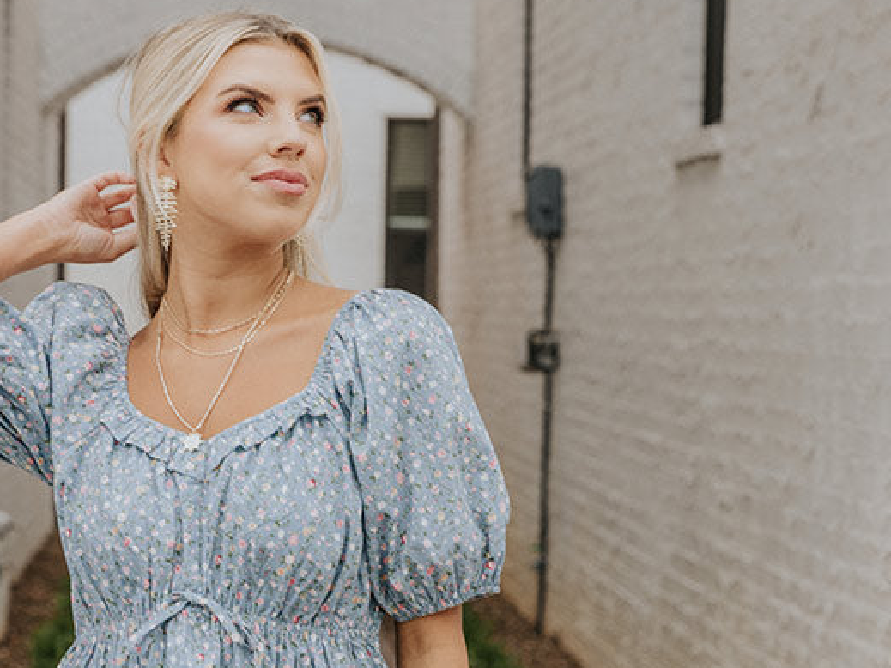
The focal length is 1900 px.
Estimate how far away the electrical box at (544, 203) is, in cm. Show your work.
Endpoints: (544, 164), (544, 242)
Physical size ≈ 39.5 cm
Size in the image = 242 − 164 = 78 px
Depth = focal length × physical size ÷ size in the image = 1900 × 39.5 ÷ 78 = 962.2 cm
